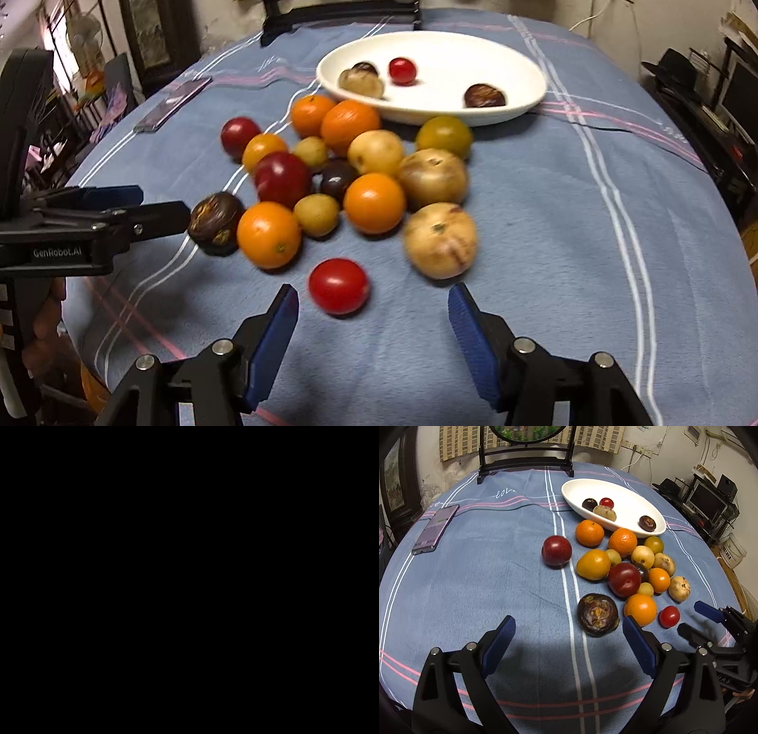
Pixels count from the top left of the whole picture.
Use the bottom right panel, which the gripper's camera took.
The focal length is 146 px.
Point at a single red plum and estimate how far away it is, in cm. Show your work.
Pixel: (556, 550)
Opposite edges: (541, 551), (572, 551)
Size in the image = 572 - 541 = 31 px
Real size ≈ 3.7 cm
Distance from the camera = focal length · real size / size in the image = 146 · 3.7 / 31 = 17.4 cm
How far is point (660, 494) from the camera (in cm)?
101.6
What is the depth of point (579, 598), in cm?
16.7
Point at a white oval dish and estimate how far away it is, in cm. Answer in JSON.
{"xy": [630, 497], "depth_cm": 35.1}
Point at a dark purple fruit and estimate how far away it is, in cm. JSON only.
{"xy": [598, 615], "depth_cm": 13.3}
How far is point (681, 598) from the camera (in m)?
0.169
